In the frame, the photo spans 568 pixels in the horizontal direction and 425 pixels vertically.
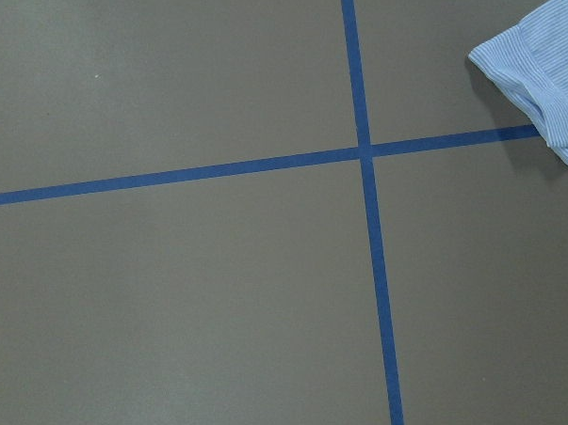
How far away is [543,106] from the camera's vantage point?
308 millimetres

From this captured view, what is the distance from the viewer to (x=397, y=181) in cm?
34.6

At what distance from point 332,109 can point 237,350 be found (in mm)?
212

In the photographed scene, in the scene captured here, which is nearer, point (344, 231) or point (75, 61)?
point (344, 231)

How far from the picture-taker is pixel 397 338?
347 mm

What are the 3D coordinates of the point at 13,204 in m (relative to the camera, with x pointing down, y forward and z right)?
(-0.007, 0.388, -0.238)

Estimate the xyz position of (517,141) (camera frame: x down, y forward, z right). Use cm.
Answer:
(-5.5, 33.4, 18.0)

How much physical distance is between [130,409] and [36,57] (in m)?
0.316

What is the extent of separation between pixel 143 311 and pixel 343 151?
0.214 meters

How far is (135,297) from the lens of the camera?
374 millimetres

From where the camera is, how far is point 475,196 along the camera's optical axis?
13.32 inches

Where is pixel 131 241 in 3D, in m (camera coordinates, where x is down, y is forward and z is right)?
(0.024, 0.374, -0.130)

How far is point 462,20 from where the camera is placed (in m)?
0.339

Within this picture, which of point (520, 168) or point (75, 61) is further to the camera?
point (75, 61)

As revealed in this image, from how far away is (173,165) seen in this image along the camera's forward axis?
0.369 metres

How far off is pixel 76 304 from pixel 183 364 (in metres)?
0.107

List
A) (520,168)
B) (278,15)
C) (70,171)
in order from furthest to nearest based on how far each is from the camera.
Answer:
(70,171)
(278,15)
(520,168)

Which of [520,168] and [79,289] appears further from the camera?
[79,289]

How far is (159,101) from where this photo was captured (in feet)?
1.216

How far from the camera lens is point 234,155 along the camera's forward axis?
0.363 meters

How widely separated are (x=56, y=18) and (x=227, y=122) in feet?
0.591

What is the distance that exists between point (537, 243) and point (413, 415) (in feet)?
0.542

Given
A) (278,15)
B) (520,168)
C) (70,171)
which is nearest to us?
(520,168)
